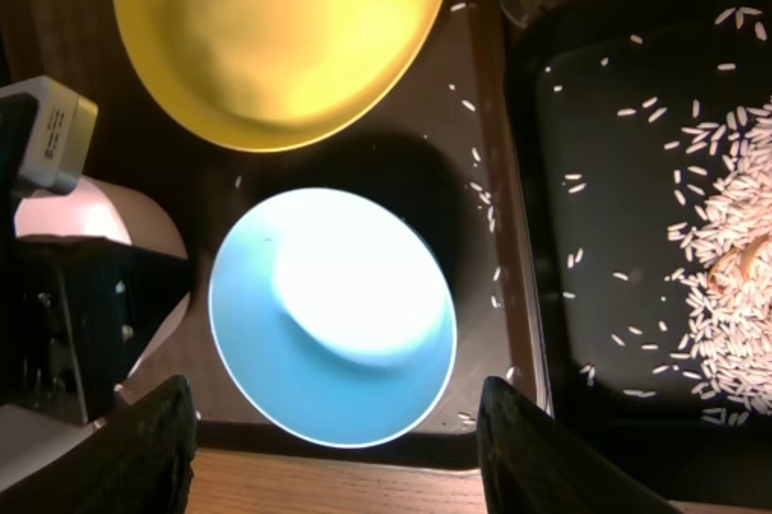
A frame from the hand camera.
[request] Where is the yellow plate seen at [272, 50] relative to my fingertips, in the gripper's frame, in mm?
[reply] left by 32 millimeters, up by 54 millimeters, forward by 201 millimeters
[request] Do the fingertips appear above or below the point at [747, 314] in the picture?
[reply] below
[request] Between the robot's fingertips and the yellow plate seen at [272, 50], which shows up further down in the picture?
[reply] the robot's fingertips
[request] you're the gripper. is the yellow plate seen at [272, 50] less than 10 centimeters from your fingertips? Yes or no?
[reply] no
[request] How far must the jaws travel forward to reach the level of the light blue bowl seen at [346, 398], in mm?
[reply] 122 millimeters
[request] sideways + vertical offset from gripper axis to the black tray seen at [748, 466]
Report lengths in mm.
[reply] right by 166 millimeters, down by 92 millimeters
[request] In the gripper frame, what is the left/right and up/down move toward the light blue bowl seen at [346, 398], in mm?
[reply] right by 7 millimeters, down by 105 millimeters
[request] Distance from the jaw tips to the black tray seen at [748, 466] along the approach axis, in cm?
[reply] 6.9 centimeters
